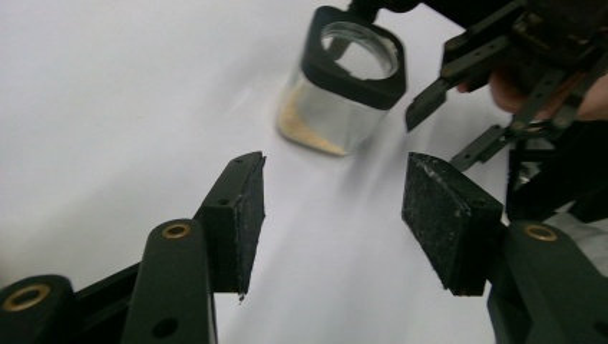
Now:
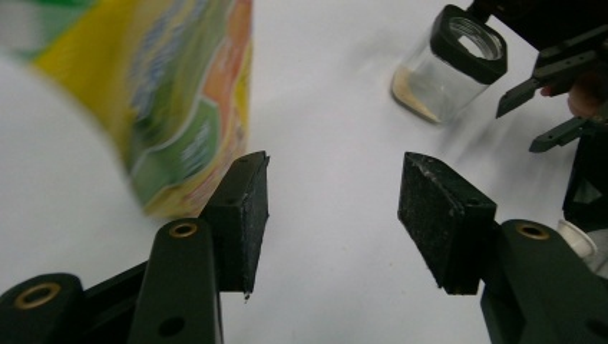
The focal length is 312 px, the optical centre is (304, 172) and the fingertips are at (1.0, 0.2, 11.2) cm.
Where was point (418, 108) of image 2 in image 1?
[314, 143]
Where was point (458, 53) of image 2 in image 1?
[338, 81]
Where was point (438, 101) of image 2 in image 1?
[340, 126]
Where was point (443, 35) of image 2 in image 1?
[315, 60]
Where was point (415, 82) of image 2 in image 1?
[306, 110]
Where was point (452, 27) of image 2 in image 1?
[332, 37]
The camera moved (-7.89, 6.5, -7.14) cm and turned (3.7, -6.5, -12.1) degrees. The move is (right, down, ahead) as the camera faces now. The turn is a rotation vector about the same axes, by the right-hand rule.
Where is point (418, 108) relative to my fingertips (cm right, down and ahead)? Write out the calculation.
In image 1: (314, 143)
Lens distortion: small
With the camera's turn undone = (314, 143) rotated by (-3.7, 6.5, 12.1) degrees = (353, 169)
Shift in x = 353 - 418 = -65 px
Pixels from centre = 353 - 304 = 49 px
Depth = (focal length × move right - pixels from centre × move ahead) / shift = (312 × (-7.89) - 49 × (-7.14)) / (-65) = (-2461.68 - (-349.86)) / (-65) = -2111.82 / (-65) = 32.5 cm
Right of the camera = (x - centre x) × depth / focal length = (418 - 304) × 32.5 / 312 = 11.9 cm
Down from the camera = (y - centre y) × depth / focal length = (108 - 172) × 32.5 / 312 = -6.7 cm
From the fingertips = (right, down, depth) - fingertips = (11.9, -6.7, 32.5) - (1.0, 0.2, 11.2) = (10.9, -6.9, 21.3) cm
Between the fingers? no
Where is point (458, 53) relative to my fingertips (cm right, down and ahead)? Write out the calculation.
In image 1: (338, 81)
Lens distortion: small
With the camera's turn undone = (338, 81) rotated by (-3.7, 6.5, 12.1) degrees = (390, 113)
Shift in x = 390 - 458 = -68 px
Pixels from centre = 390 - 304 = 86 px
Depth = (focal length × move right - pixels from centre × move ahead) / shift = (312 × (-7.89) - 86 × (-7.14)) / (-68) = (-2461.68 - (-614.04)) / (-68) = -1847.64 / (-68) = 27.2 cm
Right of the camera = (x - centre x) × depth / focal length = (458 - 304) × 27.2 / 312 = 13.4 cm
Down from the camera = (y - centre y) × depth / focal length = (53 - 172) × 27.2 / 312 = -10.4 cm
From the fingertips = (right, down, depth) - fingertips = (13.4, -10.4, 27.2) - (1.0, 0.2, 11.2) = (12.4, -10.6, 16.0) cm
Between the fingers? no
